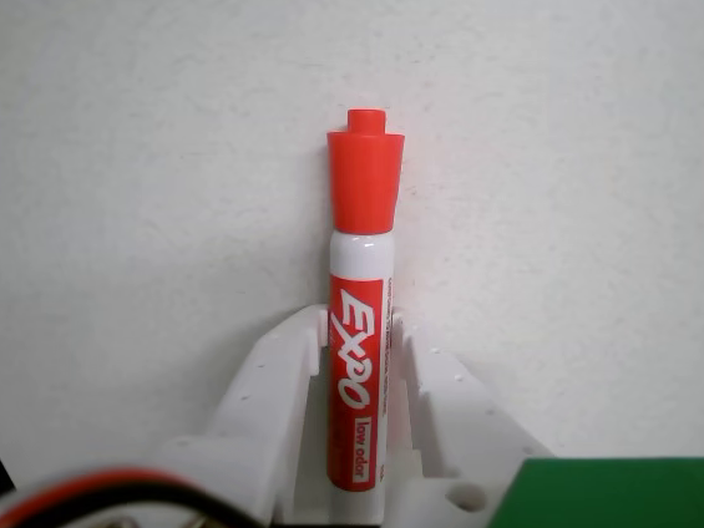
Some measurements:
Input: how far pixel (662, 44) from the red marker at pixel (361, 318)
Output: 12.3 cm
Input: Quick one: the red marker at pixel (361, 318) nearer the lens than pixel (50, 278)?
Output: Yes
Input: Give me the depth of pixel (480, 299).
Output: 15.2 cm
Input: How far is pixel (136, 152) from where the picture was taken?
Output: 14.3 cm
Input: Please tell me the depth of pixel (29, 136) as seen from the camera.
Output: 14.3 cm
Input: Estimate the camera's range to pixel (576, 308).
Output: 15.0 cm
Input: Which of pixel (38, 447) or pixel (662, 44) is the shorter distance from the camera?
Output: Pixel (662, 44)
